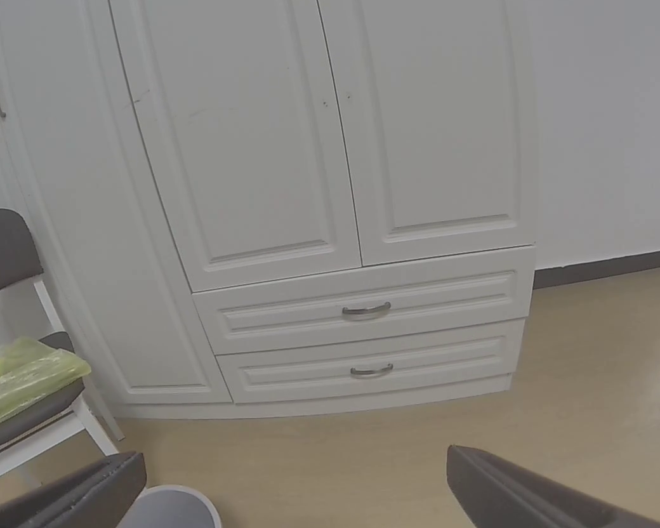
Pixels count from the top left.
Q: Pixel (432, 447) vs pixel (107, 14): is the first one farther from the camera?
[A] Yes
[B] No
A: A
Q: dist pixel (553, 370) to pixel (275, 455)?
[A] 177.9 cm
[B] 86.7 cm
[C] 364.9 cm
A: B
Q: Looking at this photo, what's the depth of pixel (275, 455)?
[A] 115.3 cm
[B] 77.3 cm
A: B
Q: Tell me the distance from the viewpoint to pixel (21, 144).
[A] 118.0 cm
[B] 57.1 cm
A: B
